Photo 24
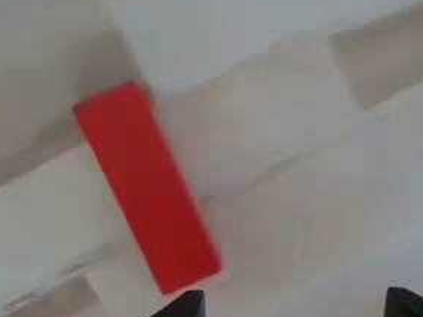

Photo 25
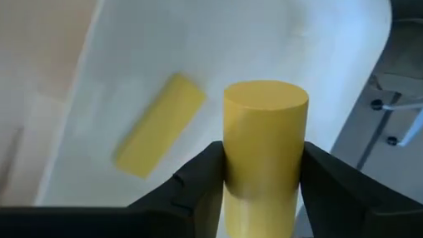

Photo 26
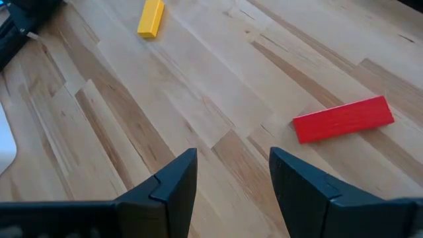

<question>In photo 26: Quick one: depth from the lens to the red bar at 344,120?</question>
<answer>Its depth is about 0.222 m.</answer>
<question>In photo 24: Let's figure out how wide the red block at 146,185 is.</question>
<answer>Approximately 0.025 m.</answer>
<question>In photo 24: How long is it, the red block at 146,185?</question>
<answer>Estimated 0.075 m.</answer>
